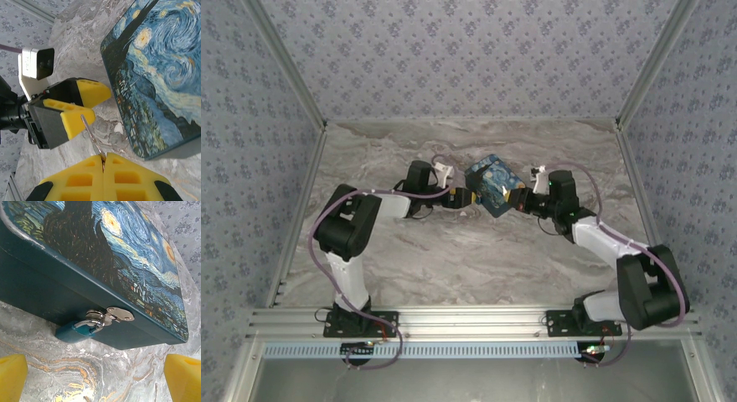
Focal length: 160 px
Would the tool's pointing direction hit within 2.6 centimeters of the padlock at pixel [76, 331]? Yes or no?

yes

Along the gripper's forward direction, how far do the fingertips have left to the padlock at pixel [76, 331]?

Approximately 3.8 centimeters.

